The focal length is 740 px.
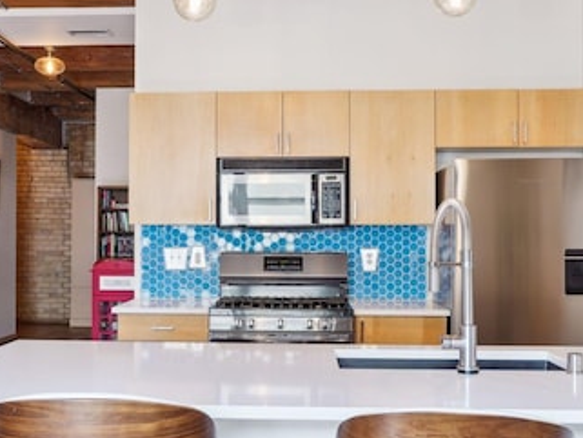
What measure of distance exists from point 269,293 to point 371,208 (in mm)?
825

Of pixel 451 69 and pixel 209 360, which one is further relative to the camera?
pixel 451 69

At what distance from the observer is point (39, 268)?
1122cm

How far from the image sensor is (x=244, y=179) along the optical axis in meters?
4.30

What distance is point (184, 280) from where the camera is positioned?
15.3 feet

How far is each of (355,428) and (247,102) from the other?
9.94 ft

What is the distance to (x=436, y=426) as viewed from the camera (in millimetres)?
1461

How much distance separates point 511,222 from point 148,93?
2.19 meters

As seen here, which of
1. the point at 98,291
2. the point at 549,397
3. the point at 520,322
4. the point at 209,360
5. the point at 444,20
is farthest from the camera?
the point at 98,291

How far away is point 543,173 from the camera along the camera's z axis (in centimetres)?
392

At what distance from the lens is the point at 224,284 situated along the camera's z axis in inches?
180

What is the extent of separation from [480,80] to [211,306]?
7.04ft

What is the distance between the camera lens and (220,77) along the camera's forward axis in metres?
4.63

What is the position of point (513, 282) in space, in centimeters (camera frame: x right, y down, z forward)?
(115, 33, 392)

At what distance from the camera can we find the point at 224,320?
4.03 m

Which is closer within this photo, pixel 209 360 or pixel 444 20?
pixel 209 360

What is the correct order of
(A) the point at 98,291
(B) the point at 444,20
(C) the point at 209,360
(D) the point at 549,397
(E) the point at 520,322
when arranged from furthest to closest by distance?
(A) the point at 98,291 → (B) the point at 444,20 → (E) the point at 520,322 → (C) the point at 209,360 → (D) the point at 549,397

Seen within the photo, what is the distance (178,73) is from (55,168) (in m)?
7.12

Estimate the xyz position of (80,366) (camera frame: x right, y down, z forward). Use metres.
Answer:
(-0.66, 0.46, 2.28)

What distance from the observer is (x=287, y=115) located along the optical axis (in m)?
4.34

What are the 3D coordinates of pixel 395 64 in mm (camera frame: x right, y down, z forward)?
(637, -957, 4655)

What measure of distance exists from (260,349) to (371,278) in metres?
2.14

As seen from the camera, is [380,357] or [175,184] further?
[175,184]
